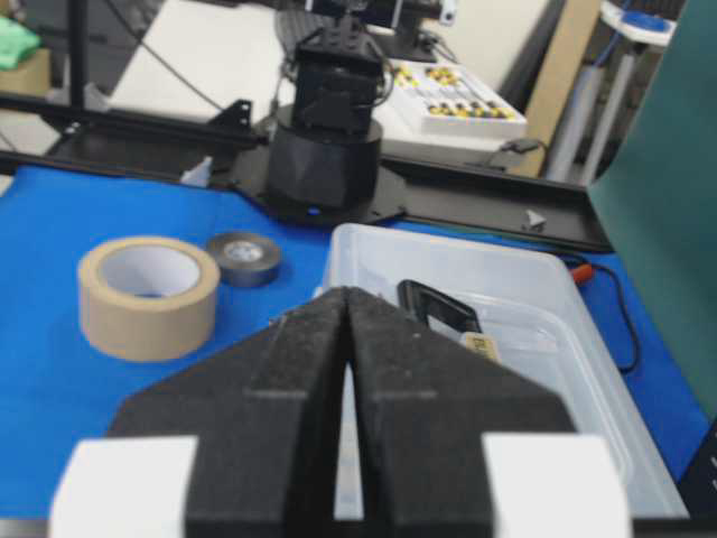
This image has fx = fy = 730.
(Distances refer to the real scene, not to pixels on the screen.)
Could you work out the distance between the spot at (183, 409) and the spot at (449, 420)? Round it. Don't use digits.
Three centimetres

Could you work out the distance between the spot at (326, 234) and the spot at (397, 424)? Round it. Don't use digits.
Sixty-six centimetres

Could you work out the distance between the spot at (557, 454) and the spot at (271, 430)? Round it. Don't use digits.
Three centimetres

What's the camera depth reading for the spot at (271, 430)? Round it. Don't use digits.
Eight centimetres

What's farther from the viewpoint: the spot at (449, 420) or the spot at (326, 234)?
The spot at (326, 234)

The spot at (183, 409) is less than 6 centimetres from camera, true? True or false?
False

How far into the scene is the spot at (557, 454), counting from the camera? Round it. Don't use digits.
Eight centimetres

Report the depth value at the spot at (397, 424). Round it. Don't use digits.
Eight centimetres

